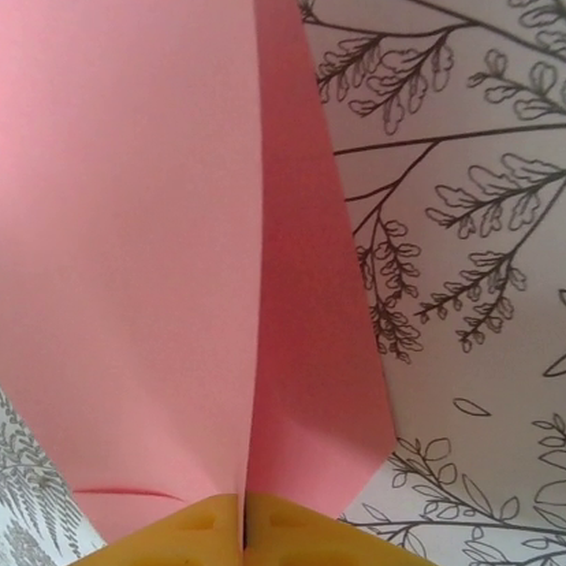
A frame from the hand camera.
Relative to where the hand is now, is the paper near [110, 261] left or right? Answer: left
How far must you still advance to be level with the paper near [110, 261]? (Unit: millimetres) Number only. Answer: 54
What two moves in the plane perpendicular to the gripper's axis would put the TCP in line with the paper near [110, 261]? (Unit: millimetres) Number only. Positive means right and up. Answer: -31, 28
